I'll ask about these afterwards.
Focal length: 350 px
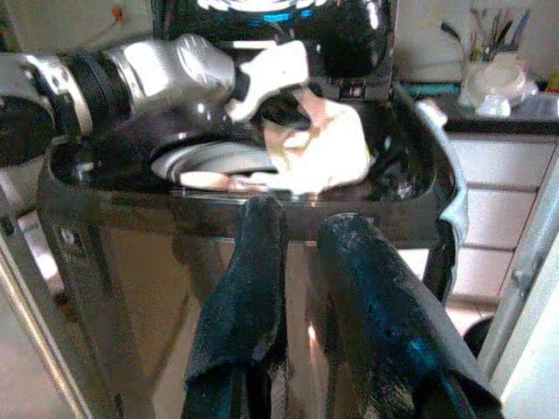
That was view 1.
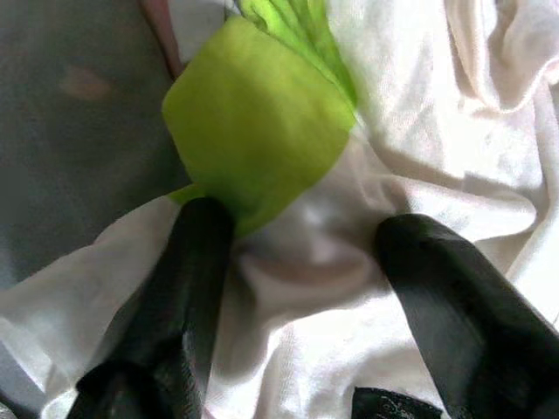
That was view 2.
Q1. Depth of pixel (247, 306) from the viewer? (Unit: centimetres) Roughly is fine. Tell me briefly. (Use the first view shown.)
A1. Looks like 6 centimetres.

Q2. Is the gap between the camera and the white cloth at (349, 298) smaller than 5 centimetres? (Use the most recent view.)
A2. no

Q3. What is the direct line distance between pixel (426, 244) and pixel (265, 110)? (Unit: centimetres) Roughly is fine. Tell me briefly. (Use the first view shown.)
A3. Roughly 24 centimetres in a straight line.

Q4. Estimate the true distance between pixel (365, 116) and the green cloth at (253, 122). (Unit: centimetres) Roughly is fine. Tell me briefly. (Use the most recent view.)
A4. Approximately 3 centimetres.

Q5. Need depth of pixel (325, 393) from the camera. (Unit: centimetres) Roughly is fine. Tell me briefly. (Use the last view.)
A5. About 10 centimetres from the camera.

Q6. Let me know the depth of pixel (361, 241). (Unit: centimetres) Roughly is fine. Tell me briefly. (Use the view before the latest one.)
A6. About 8 centimetres.

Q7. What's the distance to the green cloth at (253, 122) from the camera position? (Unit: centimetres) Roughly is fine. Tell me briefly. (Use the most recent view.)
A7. Somewhere near 9 centimetres.

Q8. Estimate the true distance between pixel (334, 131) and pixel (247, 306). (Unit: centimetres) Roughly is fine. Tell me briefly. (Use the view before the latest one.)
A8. About 38 centimetres.

